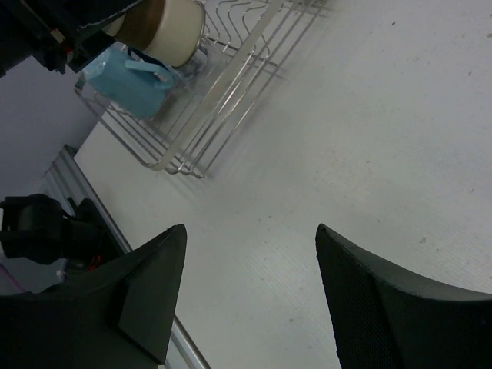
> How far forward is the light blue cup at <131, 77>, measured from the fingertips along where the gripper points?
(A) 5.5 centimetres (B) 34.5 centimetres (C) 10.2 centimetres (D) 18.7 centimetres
(B)
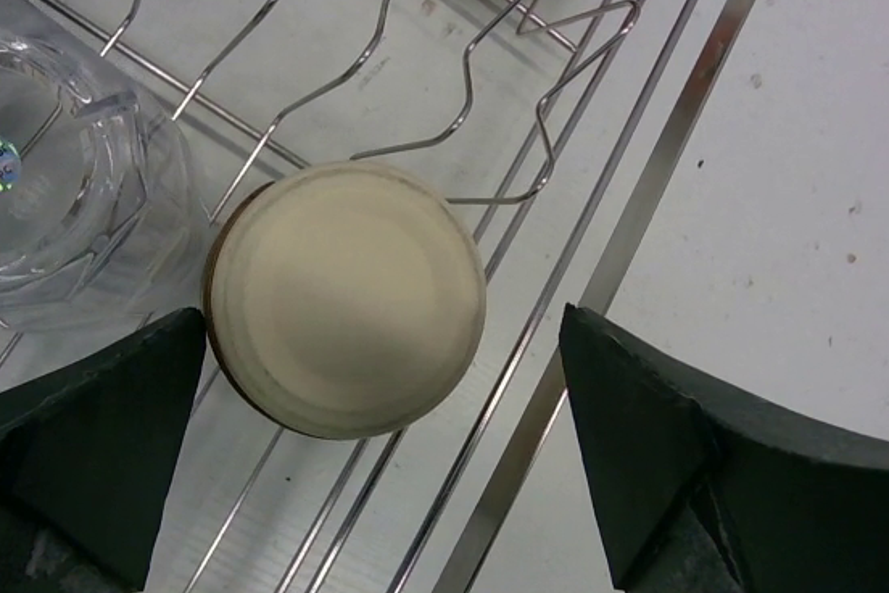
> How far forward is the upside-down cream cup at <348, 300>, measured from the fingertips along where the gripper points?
0.9 centimetres.
